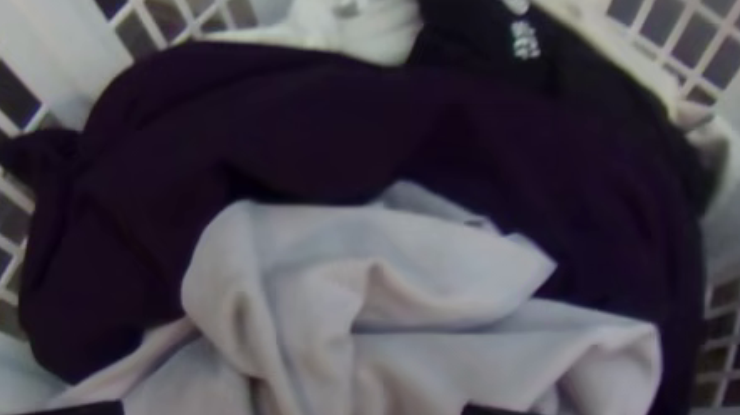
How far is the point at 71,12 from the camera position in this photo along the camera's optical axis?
209 millimetres

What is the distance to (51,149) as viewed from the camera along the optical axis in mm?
211

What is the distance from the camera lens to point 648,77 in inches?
10.95

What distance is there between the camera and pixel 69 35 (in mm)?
214

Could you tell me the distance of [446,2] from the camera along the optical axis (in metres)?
0.271

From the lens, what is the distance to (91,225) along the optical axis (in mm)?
196

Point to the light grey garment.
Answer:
(416, 395)

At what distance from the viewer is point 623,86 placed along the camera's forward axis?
0.261 metres

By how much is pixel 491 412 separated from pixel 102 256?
0.156 meters

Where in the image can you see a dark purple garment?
[330, 109]

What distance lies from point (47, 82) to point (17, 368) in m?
0.140

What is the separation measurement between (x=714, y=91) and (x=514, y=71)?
0.120 metres

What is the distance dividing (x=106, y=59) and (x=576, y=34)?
0.228 m

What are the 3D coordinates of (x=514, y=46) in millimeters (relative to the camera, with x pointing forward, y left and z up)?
(262, -70, 77)

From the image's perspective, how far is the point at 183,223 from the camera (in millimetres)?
191

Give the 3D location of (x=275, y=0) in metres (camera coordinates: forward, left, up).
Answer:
(0.304, 0.049, 0.116)
